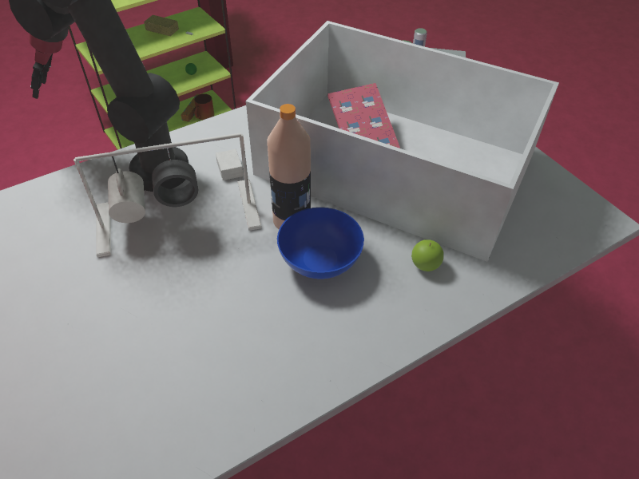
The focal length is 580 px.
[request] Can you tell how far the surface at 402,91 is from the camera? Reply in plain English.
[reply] Relative to the camera, the surface at 402,91 sits at a depth of 1.55 meters.
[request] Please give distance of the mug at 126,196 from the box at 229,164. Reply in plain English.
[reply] The real-world distance between the mug at 126,196 and the box at 229,164 is approximately 0.29 meters.
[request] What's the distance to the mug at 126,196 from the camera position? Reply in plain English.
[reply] The mug at 126,196 has a depth from the camera of 1.23 meters.
